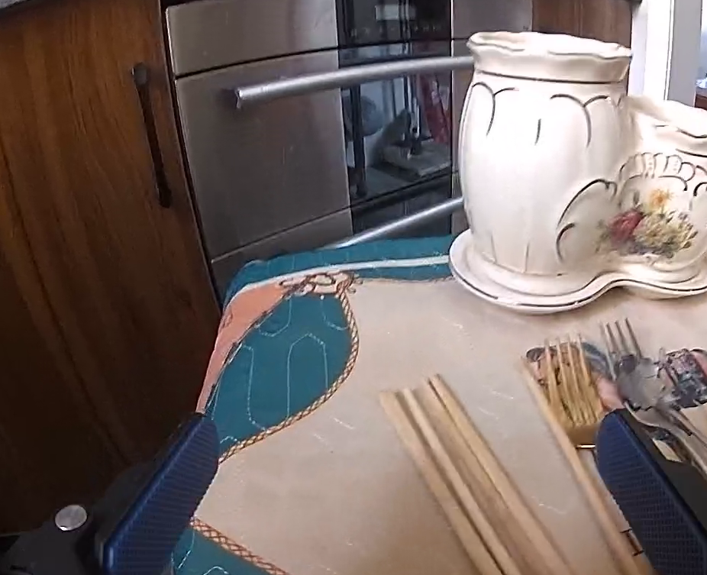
The point at (x=426, y=153) appears at a camera distance of 663 mm.
The point at (x=415, y=513) has a depth from the camera of 166 mm.
Relative to the camera, the point at (x=390, y=568) sits at a depth of 147 mm.
The distance from the point at (x=390, y=568) to the point at (x=133, y=389) is 479 mm.
The straight-line distance between the point at (x=258, y=234) and the point at (x=490, y=236) is 372 mm.
